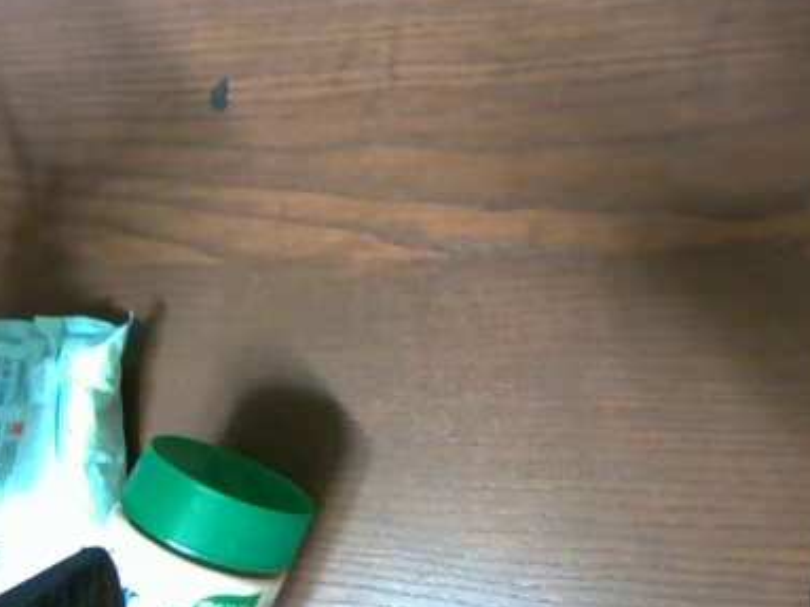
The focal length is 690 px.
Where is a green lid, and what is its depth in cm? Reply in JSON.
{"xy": [223, 510], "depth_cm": 22.7}
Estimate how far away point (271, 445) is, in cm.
29.2
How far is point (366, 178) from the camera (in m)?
0.303
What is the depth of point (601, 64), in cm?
28.8
